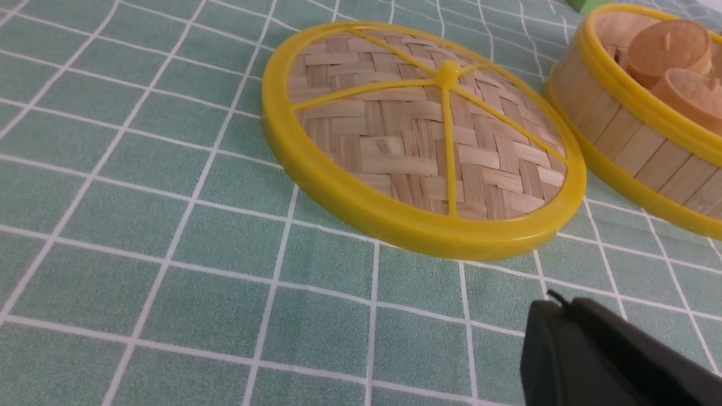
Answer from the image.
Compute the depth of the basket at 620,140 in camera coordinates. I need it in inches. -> 13.7in or so.
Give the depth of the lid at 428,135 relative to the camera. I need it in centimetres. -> Looks like 29.8cm.
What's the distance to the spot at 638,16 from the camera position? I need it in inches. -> Maybe 17.8in.
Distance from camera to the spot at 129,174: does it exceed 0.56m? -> no
